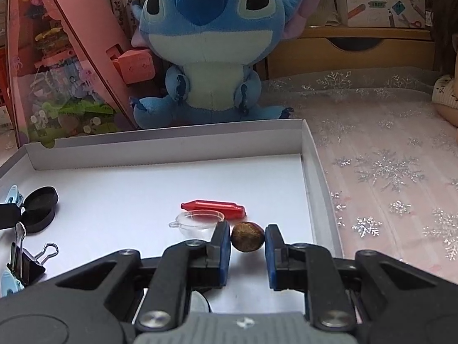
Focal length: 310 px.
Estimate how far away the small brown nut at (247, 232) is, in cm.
15.0
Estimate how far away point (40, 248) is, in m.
0.186
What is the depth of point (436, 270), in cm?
14.7
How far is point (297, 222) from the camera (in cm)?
19.6
